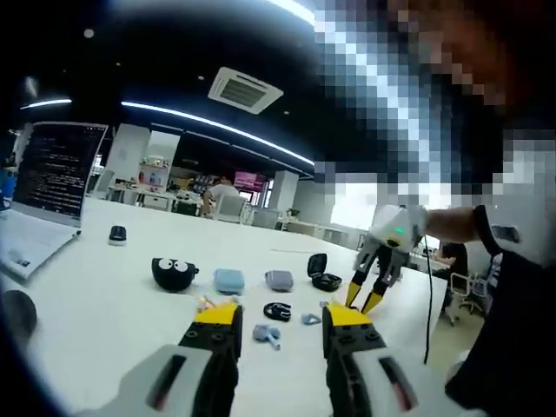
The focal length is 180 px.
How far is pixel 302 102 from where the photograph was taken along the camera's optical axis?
239.4 centimetres

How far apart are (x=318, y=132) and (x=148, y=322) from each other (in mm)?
3753

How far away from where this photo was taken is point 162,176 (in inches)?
123.69

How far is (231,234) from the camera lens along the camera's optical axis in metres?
0.80

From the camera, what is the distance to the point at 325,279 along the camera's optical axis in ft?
1.33

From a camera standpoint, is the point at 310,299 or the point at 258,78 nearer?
the point at 310,299

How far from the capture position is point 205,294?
0.791 ft

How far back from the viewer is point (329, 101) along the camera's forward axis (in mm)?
2195

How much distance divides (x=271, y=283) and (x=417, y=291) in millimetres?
484

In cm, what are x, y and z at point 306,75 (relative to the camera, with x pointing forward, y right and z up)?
(173.5, 30.6, 180.7)

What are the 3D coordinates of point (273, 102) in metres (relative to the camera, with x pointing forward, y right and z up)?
(2.470, -0.134, 1.879)

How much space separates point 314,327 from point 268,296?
0.10 metres

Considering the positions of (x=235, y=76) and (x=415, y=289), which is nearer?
(x=415, y=289)

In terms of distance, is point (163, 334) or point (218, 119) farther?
point (218, 119)

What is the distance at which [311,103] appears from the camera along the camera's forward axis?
2362 mm

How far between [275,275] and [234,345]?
266 millimetres

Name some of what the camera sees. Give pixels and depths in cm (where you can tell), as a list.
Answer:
- blue-grey earbud (268, 334): 17.9 cm
- open laptop (48, 191)
- open black case (323, 274): 43.6 cm

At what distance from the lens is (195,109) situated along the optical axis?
2.85m
